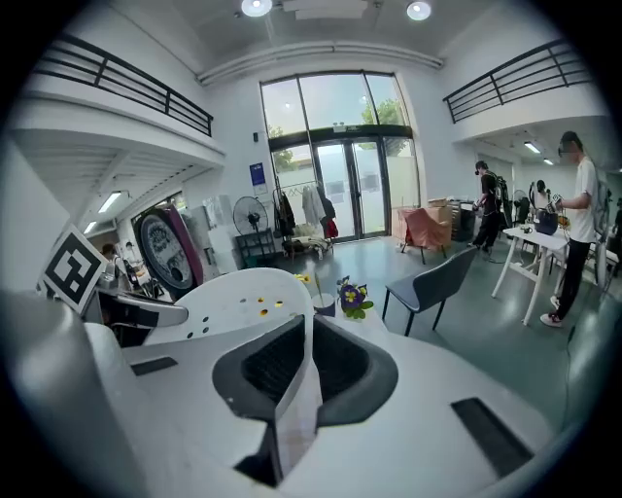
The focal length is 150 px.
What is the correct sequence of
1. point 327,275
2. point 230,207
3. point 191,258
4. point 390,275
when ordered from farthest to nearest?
1. point 230,207
2. point 327,275
3. point 390,275
4. point 191,258

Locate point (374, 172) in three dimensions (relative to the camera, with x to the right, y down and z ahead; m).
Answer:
(1.505, -1.744, 3.102)

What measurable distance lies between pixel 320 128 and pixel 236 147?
1909mm

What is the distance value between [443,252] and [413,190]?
2.000 meters

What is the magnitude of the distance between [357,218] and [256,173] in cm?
251.2

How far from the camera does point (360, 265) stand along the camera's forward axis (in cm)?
240.5

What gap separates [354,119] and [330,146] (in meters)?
0.921

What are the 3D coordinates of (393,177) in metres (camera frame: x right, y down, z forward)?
(2.001, -1.681, 3.119)

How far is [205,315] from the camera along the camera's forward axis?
148 millimetres

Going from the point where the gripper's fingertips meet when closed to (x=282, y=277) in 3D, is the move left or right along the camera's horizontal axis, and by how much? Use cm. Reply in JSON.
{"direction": "left", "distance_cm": 2.2}

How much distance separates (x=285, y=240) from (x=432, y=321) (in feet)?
9.308

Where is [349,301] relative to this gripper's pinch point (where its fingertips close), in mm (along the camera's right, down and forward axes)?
(111, 94, 271)

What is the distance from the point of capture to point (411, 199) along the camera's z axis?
3.256 m

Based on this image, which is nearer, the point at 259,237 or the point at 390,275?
the point at 390,275

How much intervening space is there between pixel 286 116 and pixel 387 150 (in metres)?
2.504

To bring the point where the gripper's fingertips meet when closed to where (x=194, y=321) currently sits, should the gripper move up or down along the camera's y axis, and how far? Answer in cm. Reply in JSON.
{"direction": "down", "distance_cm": 5.5}

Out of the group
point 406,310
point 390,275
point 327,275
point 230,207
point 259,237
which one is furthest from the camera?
point 230,207

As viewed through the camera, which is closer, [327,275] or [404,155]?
[327,275]

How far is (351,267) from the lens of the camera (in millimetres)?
2363

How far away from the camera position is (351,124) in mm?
2771

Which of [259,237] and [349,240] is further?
[349,240]

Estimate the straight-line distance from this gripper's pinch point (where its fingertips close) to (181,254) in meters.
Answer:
0.382

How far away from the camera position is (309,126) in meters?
2.791

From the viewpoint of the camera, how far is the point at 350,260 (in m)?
2.637

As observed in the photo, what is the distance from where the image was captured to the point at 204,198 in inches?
118.09

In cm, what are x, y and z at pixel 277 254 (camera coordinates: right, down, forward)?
(-78.6, 18.3, 342.1)

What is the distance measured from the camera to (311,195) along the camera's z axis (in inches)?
109.73
